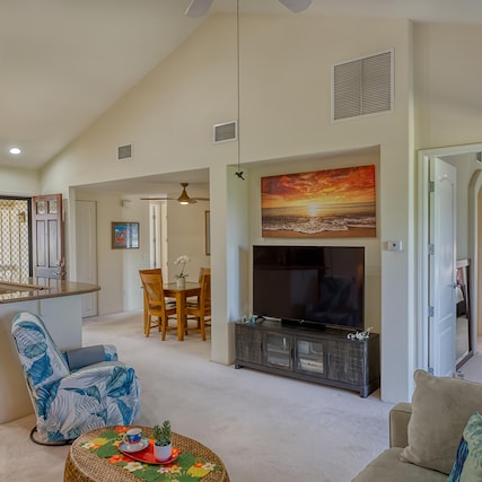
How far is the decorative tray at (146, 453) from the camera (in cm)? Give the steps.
Endpoints: (120, 449), (175, 460)
True size ≈ 28.9 cm
Size in the image = √((175 - 120)² + (460 - 449)²) = 56 px
Focal length ≈ 440 px
Distance from the camera = focal length × true size / size in the image = 440 × 28.9 / 56 = 227.1 cm
